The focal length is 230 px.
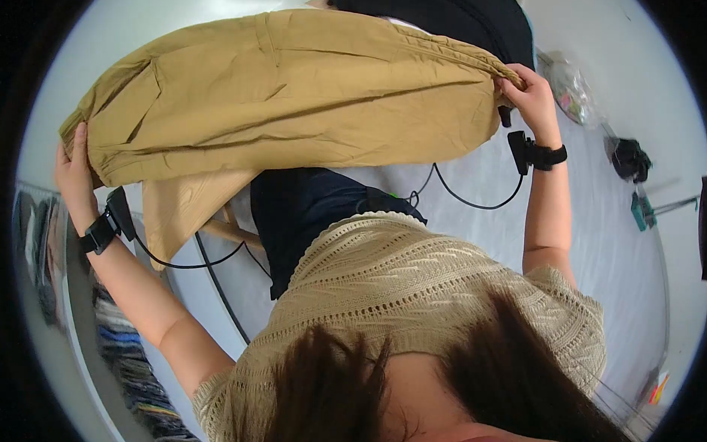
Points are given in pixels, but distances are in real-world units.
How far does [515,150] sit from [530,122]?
0.233 ft

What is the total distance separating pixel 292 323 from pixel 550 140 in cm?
38.9

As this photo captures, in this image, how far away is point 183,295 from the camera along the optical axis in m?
1.141

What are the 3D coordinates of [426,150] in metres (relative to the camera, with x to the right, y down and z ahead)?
(0.117, -0.115, 0.349)

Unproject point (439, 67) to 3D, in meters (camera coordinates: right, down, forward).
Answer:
(0.096, -0.178, 0.210)

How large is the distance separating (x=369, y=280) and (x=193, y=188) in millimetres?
439

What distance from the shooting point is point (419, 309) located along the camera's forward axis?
0.608ft

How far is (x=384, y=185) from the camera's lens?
42.15 inches

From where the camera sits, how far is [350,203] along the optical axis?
0.482 m

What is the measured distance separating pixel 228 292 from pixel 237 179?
1017 millimetres

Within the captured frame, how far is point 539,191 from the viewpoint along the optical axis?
0.870 feet

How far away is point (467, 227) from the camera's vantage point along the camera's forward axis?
3.221 ft

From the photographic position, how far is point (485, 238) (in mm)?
964

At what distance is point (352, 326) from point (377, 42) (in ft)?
0.895

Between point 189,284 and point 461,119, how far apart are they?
4.898 ft

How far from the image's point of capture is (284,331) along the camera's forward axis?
0.664ft

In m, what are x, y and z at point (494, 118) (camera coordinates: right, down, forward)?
(0.220, -0.166, 0.291)

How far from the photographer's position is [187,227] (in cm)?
40.5
